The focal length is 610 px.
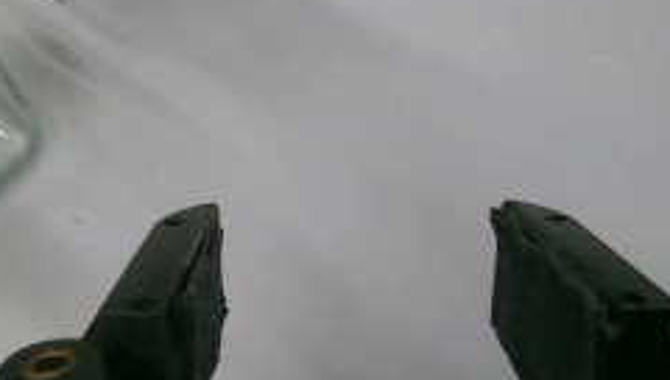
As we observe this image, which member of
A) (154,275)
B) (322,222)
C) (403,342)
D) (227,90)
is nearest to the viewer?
(154,275)

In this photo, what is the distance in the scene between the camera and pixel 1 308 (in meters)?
0.17

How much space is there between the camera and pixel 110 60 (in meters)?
0.21

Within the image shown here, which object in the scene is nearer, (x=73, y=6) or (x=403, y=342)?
(x=403, y=342)

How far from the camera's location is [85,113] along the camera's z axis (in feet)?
0.66

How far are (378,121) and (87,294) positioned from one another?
100 mm

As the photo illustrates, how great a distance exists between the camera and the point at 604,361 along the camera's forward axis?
0.07 metres

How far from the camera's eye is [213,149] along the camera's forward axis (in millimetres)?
189

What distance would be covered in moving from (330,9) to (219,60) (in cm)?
4.4

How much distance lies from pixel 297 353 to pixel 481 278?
5.2 centimetres

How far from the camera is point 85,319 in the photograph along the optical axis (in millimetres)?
163

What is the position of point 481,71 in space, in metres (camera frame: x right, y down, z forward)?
(0.046, -0.038, 0.197)

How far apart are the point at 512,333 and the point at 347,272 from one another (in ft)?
0.24

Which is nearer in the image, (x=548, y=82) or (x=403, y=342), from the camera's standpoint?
(x=403, y=342)

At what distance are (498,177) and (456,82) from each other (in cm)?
3.7

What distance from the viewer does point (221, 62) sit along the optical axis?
20.8 cm

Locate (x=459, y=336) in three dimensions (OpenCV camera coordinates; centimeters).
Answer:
(3.1, 3.7, 15.3)

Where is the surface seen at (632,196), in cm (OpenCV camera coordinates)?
(8.2, 0.2, 17.0)

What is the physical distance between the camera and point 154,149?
191mm

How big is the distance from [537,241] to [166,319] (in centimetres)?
5.3

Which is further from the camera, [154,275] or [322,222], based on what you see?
[322,222]

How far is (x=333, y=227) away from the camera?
6.78 inches

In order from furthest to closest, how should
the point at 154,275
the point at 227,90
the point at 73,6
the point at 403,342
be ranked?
the point at 73,6 > the point at 227,90 > the point at 403,342 > the point at 154,275
